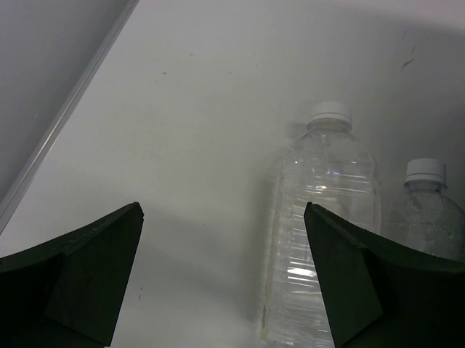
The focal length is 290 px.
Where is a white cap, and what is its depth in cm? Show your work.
Pixel: (430, 170)
Edges: (425, 180), (427, 159)
Apparent size = sqrt((427 - 425)^2 + (180 - 159)^2) = 21 px
True size: about 1.9 cm
Depth = focal length * true size / apparent size = 290 * 1.9 / 21 = 26.2 cm
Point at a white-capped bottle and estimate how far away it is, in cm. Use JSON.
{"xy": [328, 167], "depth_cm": 22.6}
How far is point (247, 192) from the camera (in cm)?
29.3
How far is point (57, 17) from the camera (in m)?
0.394
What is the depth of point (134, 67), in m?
0.346
